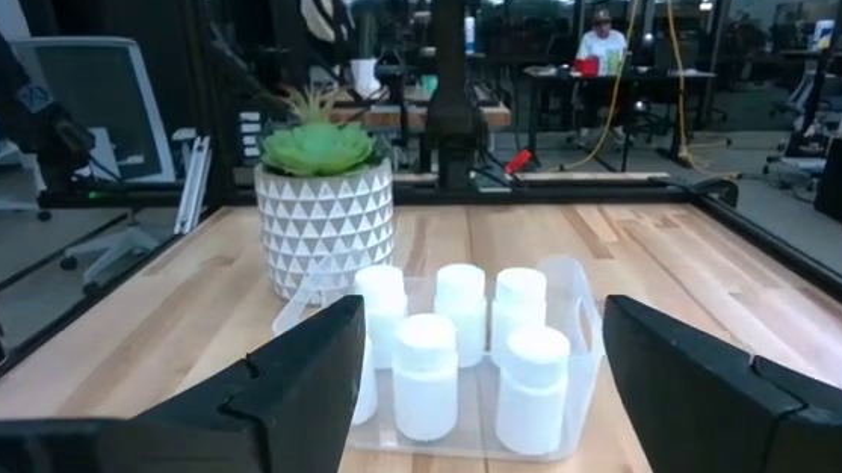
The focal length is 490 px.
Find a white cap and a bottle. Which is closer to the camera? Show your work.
White cap: at (520, 283), depth ≈ 33.2 cm
Bottle: at (427, 360), depth ≈ 26.1 cm
Depths: 26.1 < 33.2
Answer: bottle
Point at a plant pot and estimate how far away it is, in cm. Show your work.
Location: (325, 215)
Endpoints: (262, 232), (392, 226)
Apparent size = sqrt((392 - 262)^2 + (232 - 226)^2) = 130 px
Actual size ≈ 12.1 cm
Distance = focal length * actual size / apparent size = 490 * 12.1 / 130 = 45.6 cm
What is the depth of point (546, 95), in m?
3.677
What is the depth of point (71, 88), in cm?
205.2
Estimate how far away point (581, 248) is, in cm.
59.9
